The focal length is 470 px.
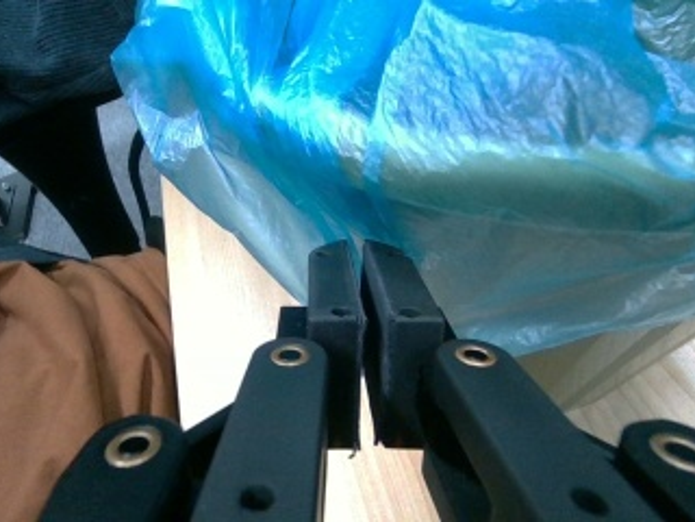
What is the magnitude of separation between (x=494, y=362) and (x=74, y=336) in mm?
311

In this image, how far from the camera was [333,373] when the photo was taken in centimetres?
7.9

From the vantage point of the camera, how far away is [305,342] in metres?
0.074

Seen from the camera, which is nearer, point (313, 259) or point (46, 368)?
point (313, 259)

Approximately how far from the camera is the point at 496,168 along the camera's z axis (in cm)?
10.5

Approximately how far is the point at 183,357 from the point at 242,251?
8.3 centimetres

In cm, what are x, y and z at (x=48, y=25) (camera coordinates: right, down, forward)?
(-22.4, -17.7, 33.4)

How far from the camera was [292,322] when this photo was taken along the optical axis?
90mm

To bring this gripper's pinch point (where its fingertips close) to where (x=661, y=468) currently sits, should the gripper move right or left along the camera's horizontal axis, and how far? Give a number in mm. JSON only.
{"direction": "right", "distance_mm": 34}

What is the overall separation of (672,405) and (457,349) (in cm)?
21.6

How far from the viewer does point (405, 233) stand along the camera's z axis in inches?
3.98

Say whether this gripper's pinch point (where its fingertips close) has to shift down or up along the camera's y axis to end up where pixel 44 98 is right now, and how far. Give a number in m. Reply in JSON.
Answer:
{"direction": "up", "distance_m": 0.139}

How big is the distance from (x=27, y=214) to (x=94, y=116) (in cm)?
129.5

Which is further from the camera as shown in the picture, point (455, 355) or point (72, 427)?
point (72, 427)

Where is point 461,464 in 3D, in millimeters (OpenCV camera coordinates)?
(16, 29, 69)

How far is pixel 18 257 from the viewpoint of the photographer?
36.2 cm

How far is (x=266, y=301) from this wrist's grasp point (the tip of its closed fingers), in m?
0.195

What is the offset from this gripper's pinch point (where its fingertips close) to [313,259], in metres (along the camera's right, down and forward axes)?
(-0.006, -0.007, -0.014)

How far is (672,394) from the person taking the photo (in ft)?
0.771

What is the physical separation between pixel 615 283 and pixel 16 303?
0.373 metres

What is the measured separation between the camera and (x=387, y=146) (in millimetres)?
109

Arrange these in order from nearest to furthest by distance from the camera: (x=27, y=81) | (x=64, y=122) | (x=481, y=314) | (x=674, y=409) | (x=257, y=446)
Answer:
(x=257, y=446) < (x=481, y=314) < (x=674, y=409) < (x=27, y=81) < (x=64, y=122)

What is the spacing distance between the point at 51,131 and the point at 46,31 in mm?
107

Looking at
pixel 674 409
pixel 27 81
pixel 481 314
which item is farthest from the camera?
pixel 27 81

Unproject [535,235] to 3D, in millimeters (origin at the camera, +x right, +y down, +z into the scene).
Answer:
(36, -5, 94)

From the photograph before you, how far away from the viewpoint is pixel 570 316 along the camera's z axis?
115mm

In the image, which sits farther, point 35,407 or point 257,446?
point 35,407
